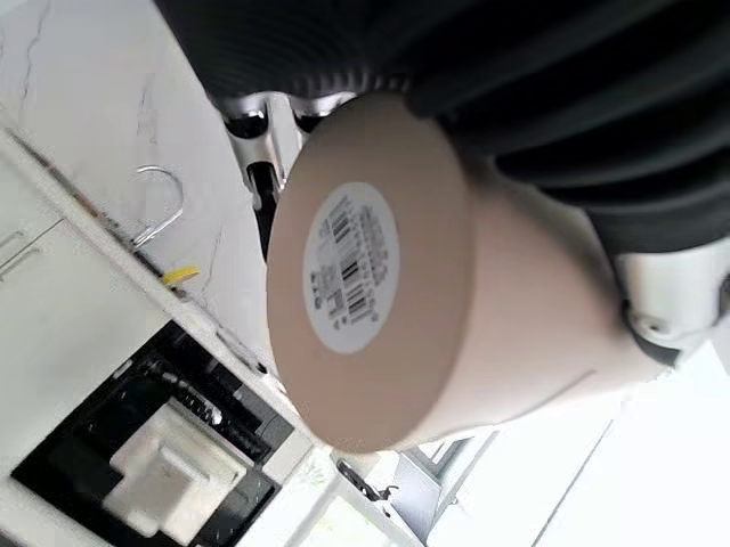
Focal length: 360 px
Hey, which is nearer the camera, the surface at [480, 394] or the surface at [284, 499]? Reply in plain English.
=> Closer: the surface at [480, 394]
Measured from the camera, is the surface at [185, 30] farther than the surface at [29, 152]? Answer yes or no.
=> no
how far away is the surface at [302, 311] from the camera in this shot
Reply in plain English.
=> That's 9.7 cm.
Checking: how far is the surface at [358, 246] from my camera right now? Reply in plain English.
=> Around 8.0 cm.
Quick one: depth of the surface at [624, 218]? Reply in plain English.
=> The surface at [624, 218] sits about 6.4 cm away.
